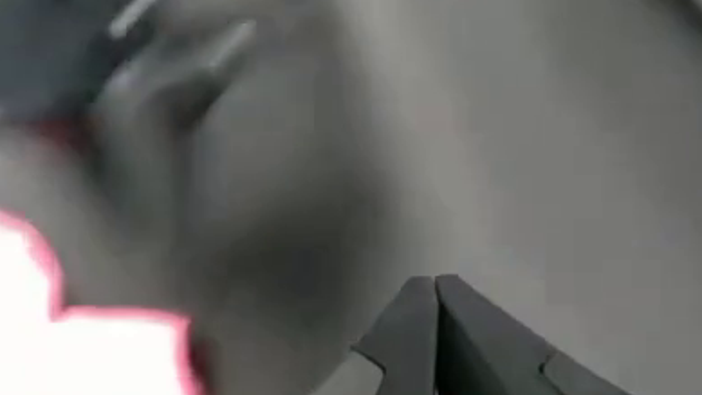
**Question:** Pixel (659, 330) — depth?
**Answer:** ~24.3cm

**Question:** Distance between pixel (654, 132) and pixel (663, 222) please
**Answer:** ~5.0cm

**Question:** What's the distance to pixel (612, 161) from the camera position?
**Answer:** ~28.5cm

